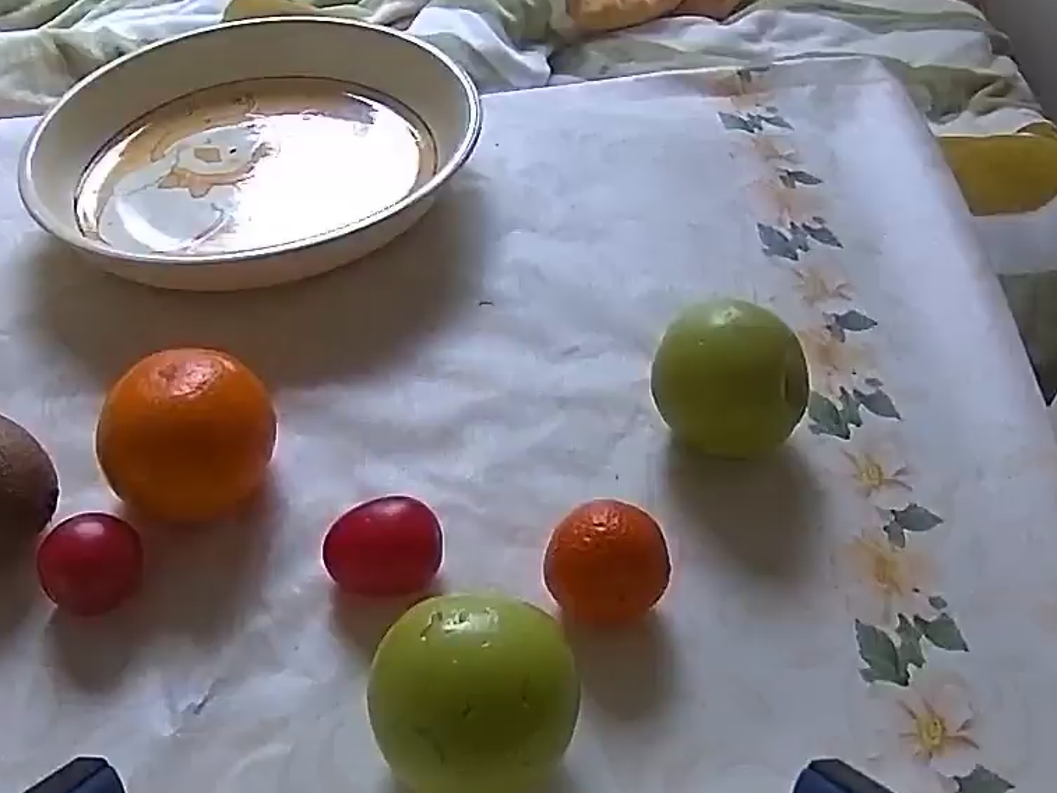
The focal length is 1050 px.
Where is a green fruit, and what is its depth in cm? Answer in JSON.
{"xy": [472, 680], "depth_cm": 24.0}
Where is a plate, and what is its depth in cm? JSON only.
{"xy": [263, 151], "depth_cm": 43.6}
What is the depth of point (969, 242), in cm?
39.0
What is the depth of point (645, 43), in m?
0.87
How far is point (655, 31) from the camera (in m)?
0.88
